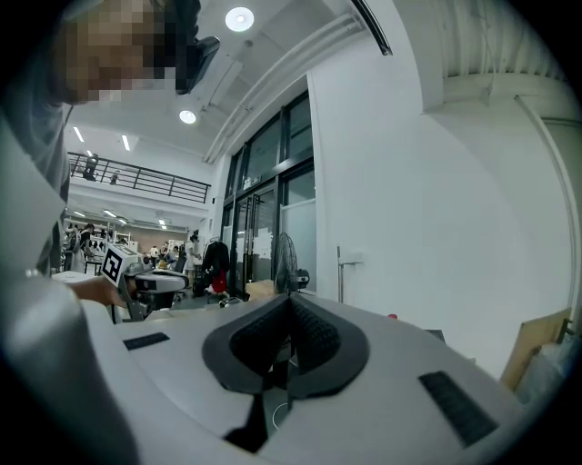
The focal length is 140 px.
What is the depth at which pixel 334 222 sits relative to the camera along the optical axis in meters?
1.166

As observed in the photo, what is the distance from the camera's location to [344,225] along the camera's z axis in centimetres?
109.9

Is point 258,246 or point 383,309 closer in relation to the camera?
point 383,309

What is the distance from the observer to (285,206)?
2.093m

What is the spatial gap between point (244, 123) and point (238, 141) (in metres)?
0.563

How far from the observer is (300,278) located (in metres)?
1.096

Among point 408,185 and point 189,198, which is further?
point 189,198

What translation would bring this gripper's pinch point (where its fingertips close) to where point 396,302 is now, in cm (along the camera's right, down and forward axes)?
(72.2, 45.7, 64.9)

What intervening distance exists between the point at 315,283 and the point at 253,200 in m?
1.962

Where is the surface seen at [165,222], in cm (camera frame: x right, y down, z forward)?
(-532.2, -31.1, 458.6)

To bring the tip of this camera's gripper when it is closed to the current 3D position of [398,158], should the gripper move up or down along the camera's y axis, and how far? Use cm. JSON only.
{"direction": "up", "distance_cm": 59.0}

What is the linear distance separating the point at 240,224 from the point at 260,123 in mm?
2621

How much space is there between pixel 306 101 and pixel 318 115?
4.591 feet

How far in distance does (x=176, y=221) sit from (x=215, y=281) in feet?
13.361

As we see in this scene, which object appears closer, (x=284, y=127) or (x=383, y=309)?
(x=383, y=309)

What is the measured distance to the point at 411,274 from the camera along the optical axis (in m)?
0.719

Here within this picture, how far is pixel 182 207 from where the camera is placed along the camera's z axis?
3950 mm

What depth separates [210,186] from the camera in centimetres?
456.3

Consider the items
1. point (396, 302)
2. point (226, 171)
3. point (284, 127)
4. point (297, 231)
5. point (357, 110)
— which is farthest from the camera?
point (226, 171)

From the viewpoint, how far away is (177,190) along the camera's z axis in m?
3.807

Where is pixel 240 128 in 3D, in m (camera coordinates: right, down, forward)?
(-1.471, -2.856, 3.245)

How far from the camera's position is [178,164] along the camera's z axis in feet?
12.380

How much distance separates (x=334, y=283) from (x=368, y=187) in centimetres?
83.3

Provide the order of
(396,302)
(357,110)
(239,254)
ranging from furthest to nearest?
(239,254) > (357,110) > (396,302)

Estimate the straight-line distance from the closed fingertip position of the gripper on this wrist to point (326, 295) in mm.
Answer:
1182

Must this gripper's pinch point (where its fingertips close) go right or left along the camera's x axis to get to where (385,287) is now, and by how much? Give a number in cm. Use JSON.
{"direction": "right", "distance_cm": 66.1}

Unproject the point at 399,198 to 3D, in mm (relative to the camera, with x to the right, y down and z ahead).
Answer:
(756, -220, 820)
